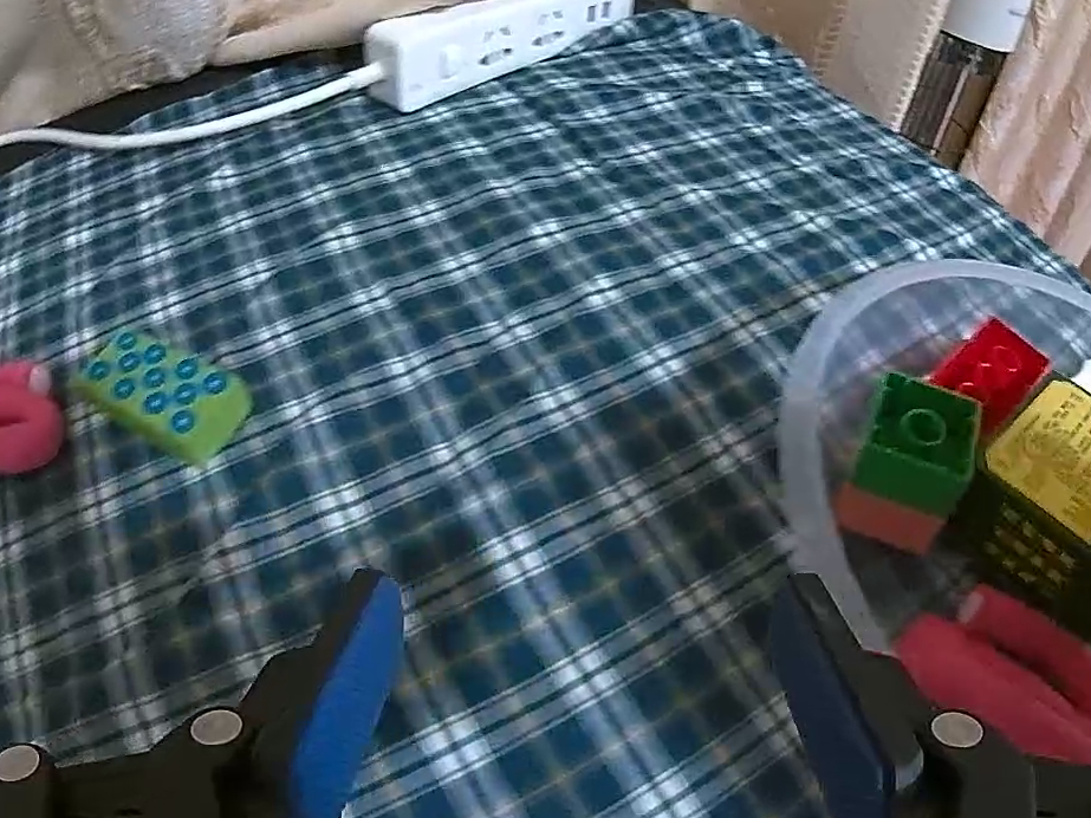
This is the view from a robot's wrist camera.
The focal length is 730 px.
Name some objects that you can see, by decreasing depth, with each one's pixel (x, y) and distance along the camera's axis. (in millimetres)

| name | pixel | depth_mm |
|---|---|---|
| red toy block | [997, 368] | 233 |
| green toy block | [189, 407] | 203 |
| red toy block | [858, 511] | 199 |
| green toy block | [919, 452] | 185 |

